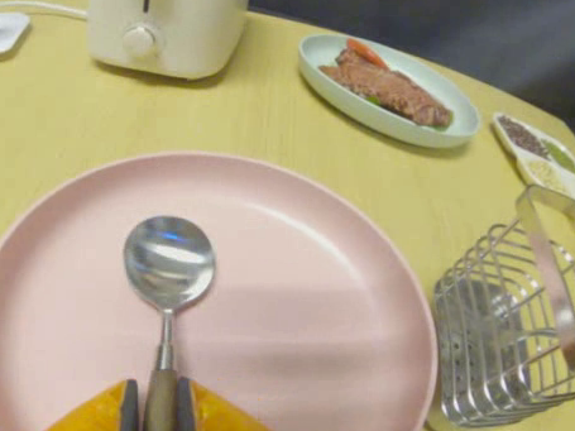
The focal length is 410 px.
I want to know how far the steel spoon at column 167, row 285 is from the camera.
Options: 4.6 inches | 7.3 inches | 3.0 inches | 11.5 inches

7.3 inches

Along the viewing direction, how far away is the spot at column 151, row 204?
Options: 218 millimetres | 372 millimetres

218 millimetres

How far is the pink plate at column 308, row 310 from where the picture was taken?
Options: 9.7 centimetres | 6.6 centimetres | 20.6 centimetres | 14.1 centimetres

20.6 centimetres

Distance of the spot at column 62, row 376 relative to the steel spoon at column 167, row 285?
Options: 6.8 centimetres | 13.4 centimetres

6.8 centimetres

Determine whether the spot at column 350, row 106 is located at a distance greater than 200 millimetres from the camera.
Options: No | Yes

Yes

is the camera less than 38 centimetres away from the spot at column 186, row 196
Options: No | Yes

Yes

